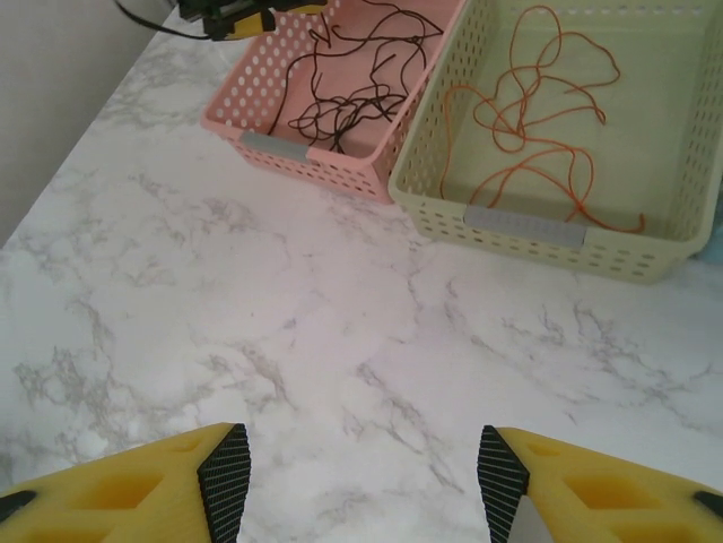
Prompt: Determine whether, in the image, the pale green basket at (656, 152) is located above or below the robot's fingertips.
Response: above

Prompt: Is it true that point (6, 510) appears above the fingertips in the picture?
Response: no

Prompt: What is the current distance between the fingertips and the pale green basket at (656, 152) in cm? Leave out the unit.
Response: 39.9

